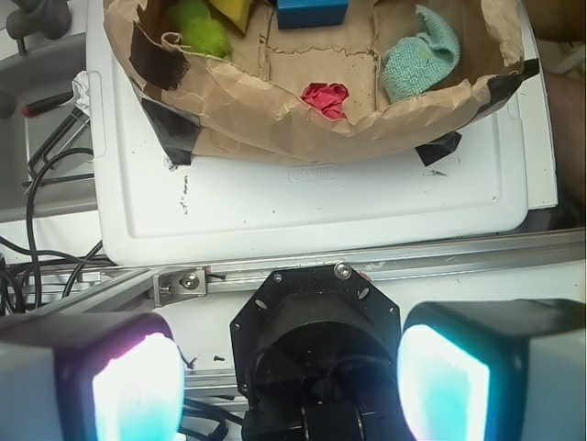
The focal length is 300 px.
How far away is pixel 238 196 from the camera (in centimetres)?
31.1

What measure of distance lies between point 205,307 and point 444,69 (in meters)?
0.310

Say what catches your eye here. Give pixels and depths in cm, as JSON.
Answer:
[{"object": "red crumpled paper ball", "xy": [327, 100], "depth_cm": 26.1}, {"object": "crumpled brown paper bag", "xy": [275, 139], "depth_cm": 18.9}]

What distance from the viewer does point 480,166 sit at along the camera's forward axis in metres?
0.299

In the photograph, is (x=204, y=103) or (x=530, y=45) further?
(x=530, y=45)

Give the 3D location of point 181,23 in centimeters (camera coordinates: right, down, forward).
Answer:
(-8.6, -17.5, 25.2)

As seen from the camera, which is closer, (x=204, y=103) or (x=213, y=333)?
(x=204, y=103)

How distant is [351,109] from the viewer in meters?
0.283

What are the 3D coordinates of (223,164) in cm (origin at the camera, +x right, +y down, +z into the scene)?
(-5.8, -6.2, 31.2)

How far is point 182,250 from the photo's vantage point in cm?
31.4

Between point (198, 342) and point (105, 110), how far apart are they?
0.883 feet

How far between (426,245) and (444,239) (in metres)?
0.022

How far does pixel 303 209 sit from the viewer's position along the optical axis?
30.7 centimetres

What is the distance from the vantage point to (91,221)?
1.184 feet

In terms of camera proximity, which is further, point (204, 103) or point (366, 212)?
point (366, 212)

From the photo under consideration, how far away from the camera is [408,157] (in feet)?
0.990

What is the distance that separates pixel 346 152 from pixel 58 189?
0.369m

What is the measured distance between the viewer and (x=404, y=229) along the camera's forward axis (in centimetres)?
30.1
